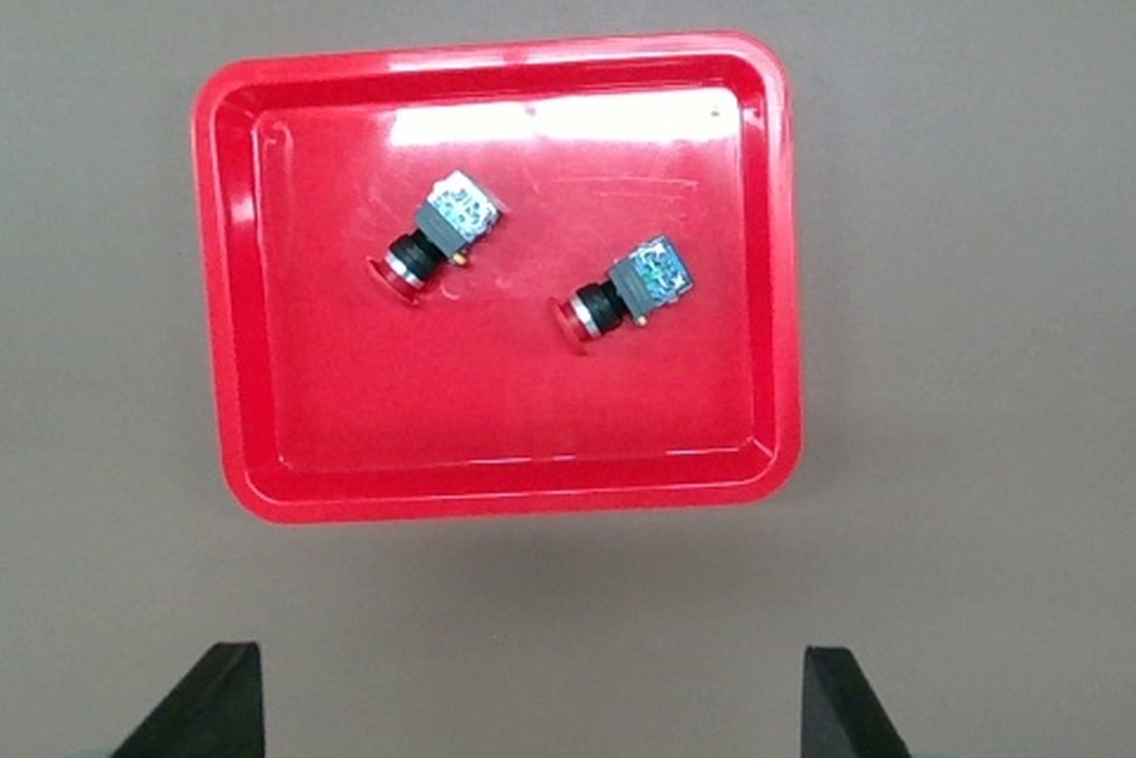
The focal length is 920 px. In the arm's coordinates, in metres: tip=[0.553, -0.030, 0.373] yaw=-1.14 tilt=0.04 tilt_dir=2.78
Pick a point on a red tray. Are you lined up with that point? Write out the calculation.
Red tray: pixel (504, 416)
Spot straight below the gripper: (595, 349)
Gap right in the picture: about -0.055 m
Gap up in the picture: about -0.040 m
Picture right, in the arm's axes = (cos(yaw), sin(yaw)) = (cos(-1.14), sin(-1.14)) = (0.418, -0.909)
Picture up, in the arm's axes = (-sin(yaw), cos(yaw)) = (0.909, 0.418)
Move = gap right * picture right + gap up * picture up = -0.055 * (0.418, -0.909) + (-0.040) * (0.909, 0.418) = (-0.059, 0.033) m
New position = tip + move = (0.553, -0.030) + (-0.059, 0.033) = (0.494, 0.003) m
Distance to move = sqrt((-0.059)^2 + 0.033^2) = 0.068 m
Lined up (within 0.02 m)? 0.068 >= 0.02, so no
